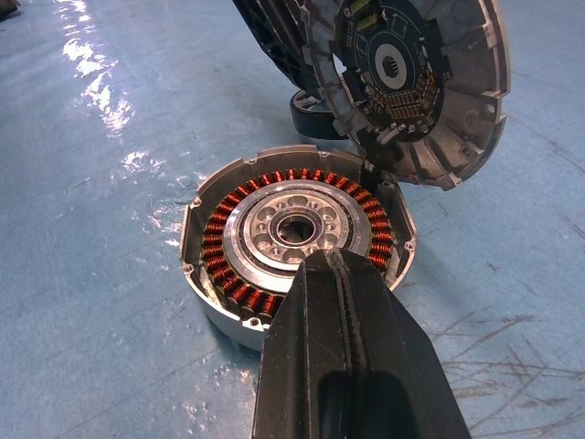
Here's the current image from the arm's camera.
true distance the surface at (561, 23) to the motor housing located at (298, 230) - 346 millimetres
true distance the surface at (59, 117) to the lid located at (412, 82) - 255 millimetres
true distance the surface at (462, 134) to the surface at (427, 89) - 19 millimetres
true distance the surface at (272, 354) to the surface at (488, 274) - 135 millimetres
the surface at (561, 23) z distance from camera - 324 millimetres
